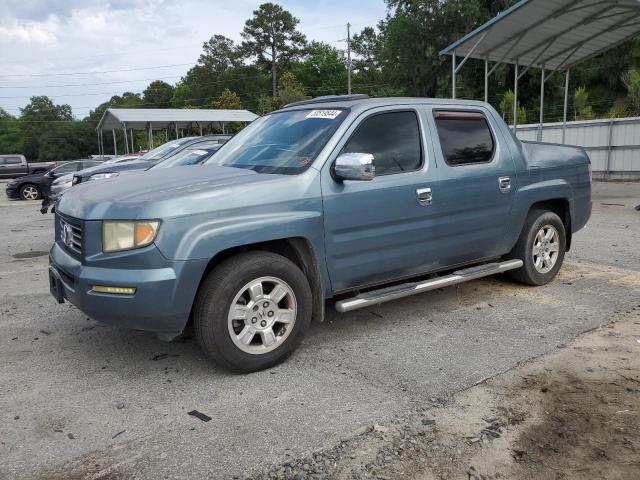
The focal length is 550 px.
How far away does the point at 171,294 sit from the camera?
11.3ft

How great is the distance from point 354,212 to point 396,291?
760 millimetres

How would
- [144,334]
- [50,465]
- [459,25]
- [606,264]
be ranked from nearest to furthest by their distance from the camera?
[50,465] < [144,334] < [606,264] < [459,25]

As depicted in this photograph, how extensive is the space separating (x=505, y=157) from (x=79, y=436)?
4.19 m

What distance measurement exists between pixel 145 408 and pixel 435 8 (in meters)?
36.2

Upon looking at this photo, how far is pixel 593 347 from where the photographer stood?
419 centimetres

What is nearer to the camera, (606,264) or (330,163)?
(330,163)

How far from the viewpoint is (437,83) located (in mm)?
38500

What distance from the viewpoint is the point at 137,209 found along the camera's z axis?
344 cm

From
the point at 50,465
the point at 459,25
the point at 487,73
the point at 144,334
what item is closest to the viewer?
the point at 50,465

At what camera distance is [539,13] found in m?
13.0

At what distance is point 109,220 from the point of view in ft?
11.5

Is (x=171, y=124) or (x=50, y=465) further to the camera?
(x=171, y=124)

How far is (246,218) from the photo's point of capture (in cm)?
367

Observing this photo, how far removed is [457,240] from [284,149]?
1713mm

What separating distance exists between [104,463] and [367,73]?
258ft

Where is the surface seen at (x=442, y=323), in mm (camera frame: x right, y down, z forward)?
(1065, 726, 4816)

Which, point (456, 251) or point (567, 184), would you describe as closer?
point (456, 251)

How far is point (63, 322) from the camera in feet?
16.5

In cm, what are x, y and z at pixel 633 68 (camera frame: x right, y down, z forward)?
(2032, -1112, 3591)

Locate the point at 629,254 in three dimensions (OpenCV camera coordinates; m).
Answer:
(4.09, 0.19, 7.32)

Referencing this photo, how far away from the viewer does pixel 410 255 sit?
14.9ft

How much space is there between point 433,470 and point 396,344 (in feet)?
5.53
